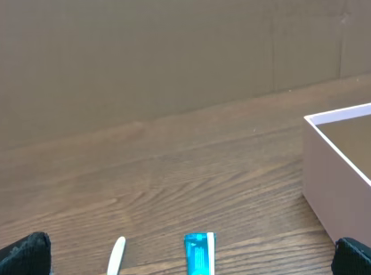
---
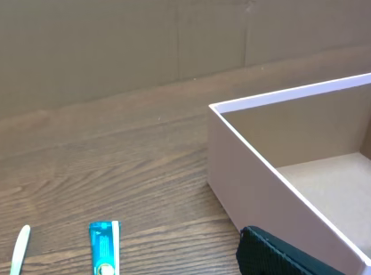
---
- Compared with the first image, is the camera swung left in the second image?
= no
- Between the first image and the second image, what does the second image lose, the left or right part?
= left
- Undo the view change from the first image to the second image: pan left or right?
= left
